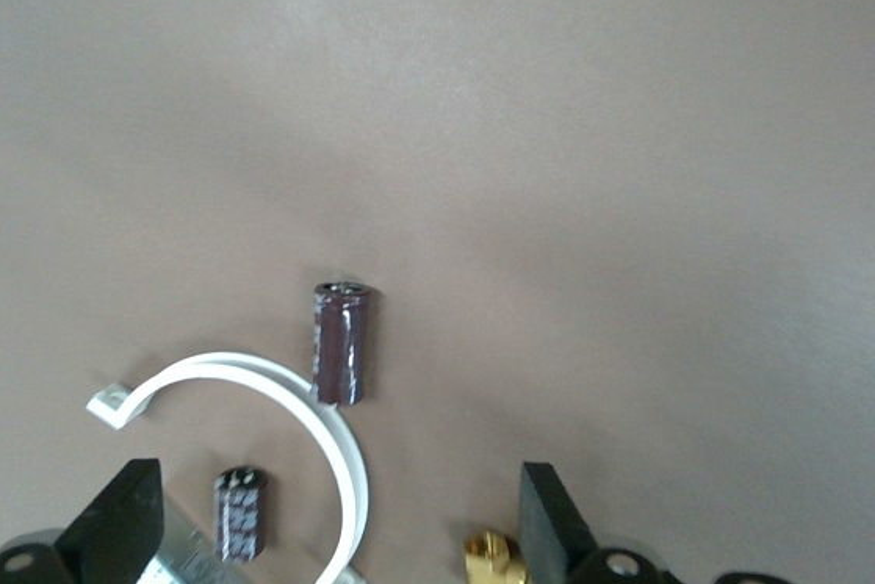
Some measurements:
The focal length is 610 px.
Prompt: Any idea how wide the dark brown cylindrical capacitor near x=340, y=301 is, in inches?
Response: Around 1.0 in

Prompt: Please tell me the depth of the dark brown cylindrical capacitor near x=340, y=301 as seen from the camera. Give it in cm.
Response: Around 31.1 cm

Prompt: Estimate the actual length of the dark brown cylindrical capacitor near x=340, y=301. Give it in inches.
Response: Around 2.5 in

